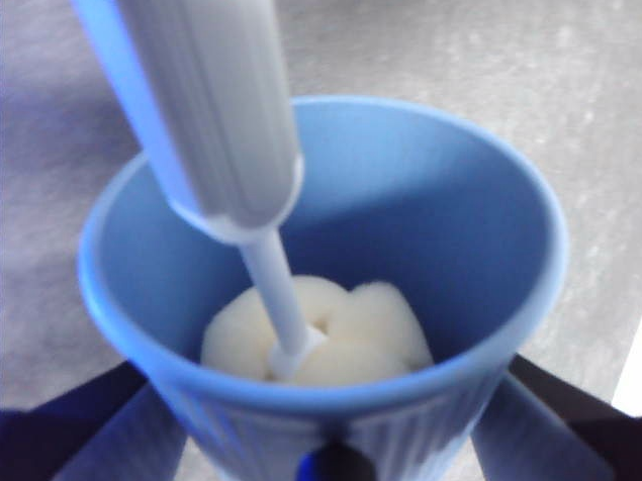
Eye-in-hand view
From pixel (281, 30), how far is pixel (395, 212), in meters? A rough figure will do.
Approximately 0.08 meters.
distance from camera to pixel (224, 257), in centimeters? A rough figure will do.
Its depth is about 11 centimeters.
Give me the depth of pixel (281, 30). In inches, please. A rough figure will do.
Roughly 6 inches.
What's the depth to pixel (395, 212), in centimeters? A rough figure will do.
It's roughly 11 centimeters from the lens.
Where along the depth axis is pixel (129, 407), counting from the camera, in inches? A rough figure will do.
Maybe 3 inches.
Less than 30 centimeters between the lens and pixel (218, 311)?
yes
